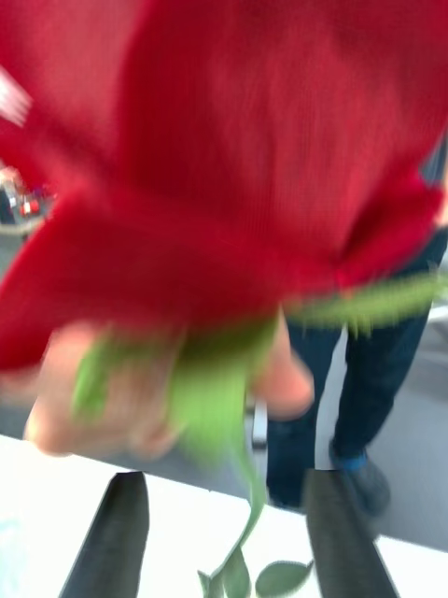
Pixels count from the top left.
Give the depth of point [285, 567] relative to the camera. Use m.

About 0.416 m from the camera.

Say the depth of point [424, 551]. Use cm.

Its depth is about 42.9 cm.

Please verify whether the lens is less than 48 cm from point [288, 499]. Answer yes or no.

no

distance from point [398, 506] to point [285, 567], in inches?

37.0 in

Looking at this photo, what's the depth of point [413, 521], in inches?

43.4 in from the camera.

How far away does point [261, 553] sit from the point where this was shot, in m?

0.446 m from the camera.

